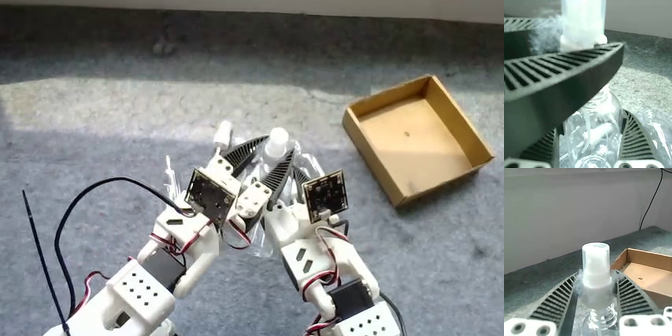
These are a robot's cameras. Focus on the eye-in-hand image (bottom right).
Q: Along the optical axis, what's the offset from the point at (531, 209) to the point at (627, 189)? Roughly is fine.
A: ~16 cm
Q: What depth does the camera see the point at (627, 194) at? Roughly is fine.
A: ~59 cm
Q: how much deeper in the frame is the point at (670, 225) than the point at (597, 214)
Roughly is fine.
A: ~29 cm
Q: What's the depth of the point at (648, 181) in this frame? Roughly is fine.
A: ~62 cm
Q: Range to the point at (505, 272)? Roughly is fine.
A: ~44 cm
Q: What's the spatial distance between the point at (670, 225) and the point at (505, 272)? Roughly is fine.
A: ~79 cm
